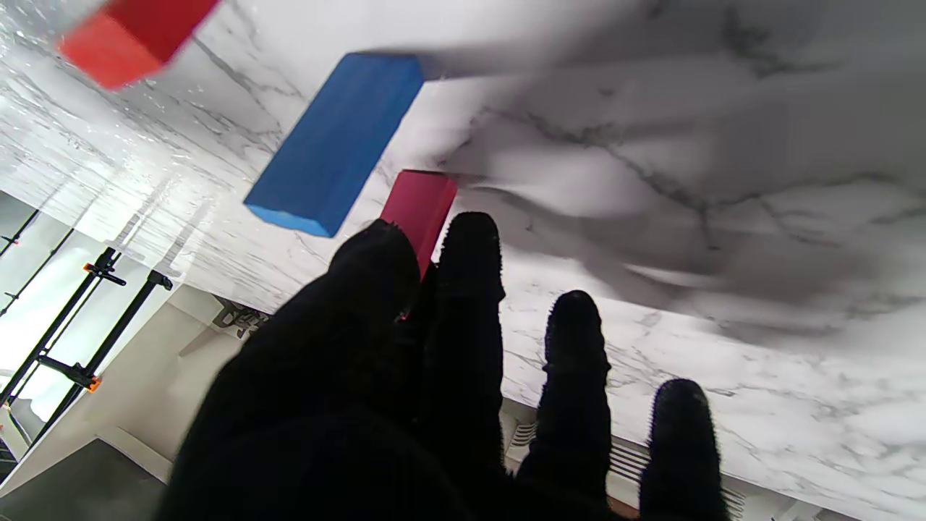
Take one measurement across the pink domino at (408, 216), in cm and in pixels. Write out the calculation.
True size ≈ 1.9 cm
Endpoints: (383, 207), (441, 228)
Apparent size = sqrt((441 - 383)^2 + (228 - 207)^2) = 62 px
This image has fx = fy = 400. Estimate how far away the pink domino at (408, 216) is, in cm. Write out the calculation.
Distance from the camera = focal length * true size / apparent size = 400 * 1.9 / 62 = 12.3 cm
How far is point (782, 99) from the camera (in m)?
0.063
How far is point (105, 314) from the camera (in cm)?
255.2
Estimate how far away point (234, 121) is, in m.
0.138
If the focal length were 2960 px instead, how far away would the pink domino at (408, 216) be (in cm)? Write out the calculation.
Distance from the camera = focal length * true size / apparent size = 2960 * 1.9 / 62 = 90.7 cm
